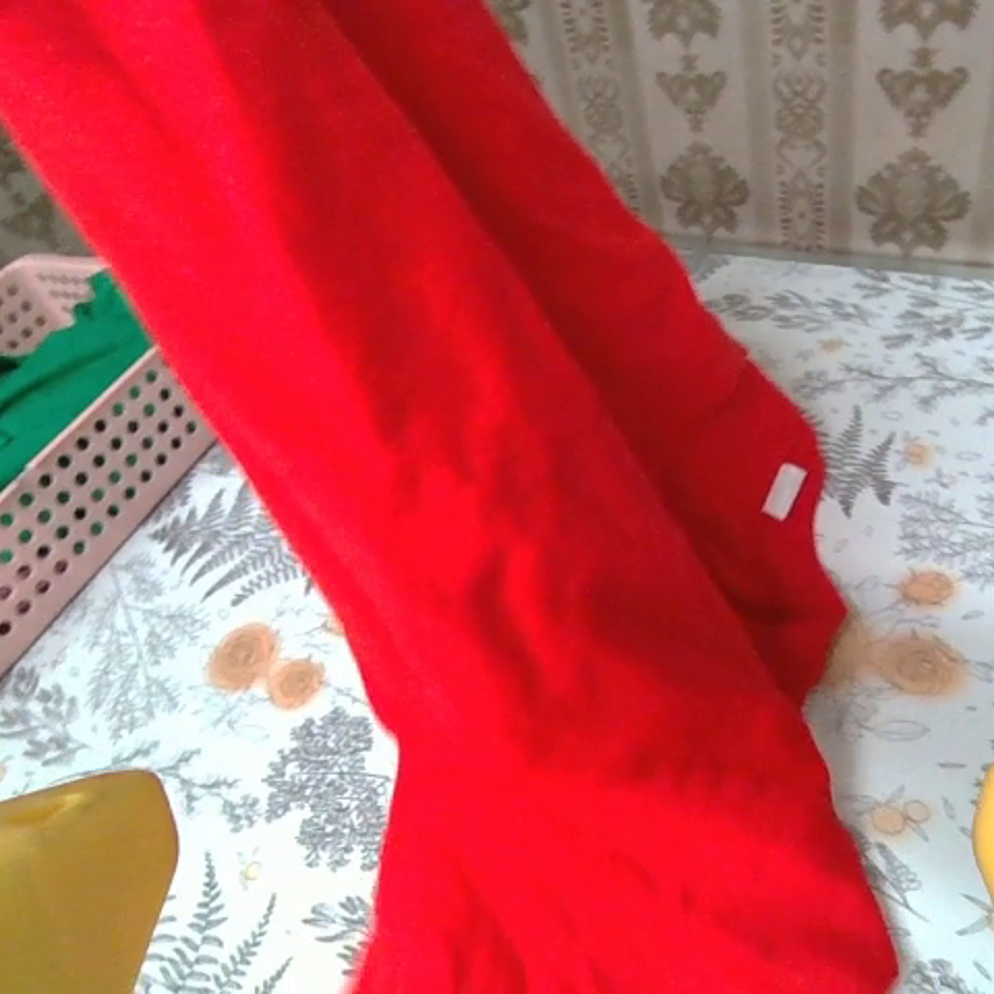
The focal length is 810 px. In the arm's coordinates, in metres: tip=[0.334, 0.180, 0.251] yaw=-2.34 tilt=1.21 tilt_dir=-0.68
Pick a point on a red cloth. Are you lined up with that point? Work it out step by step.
Red cloth: pixel (284, 264)
Going straight down, the gripper lands: below the image
Offset right in the image: about -0.061 m
Offset up in the image: about 0.122 m
Image right, in the arm's axes = (cos(yaw), sin(yaw)) = (cos(-2.34), sin(-2.34)) = (-0.696, -0.718)
Image up, in the arm's axes = (-sin(yaw), cos(yaw)) = (0.718, -0.696)
Move = offset right * image right + offset up * image up = -0.061 * (-0.696, -0.718) + 0.122 * (0.718, -0.696) = (0.130, -0.041) m
Target = tip + move = (0.334, 0.180) + (0.130, -0.041) = (0.464, 0.139) m
Distance to move = sqrt(0.130^2 + (-0.041)^2) = 0.136 m
Lined up (within 0.02 m)? 0.136 >= 0.02, so no
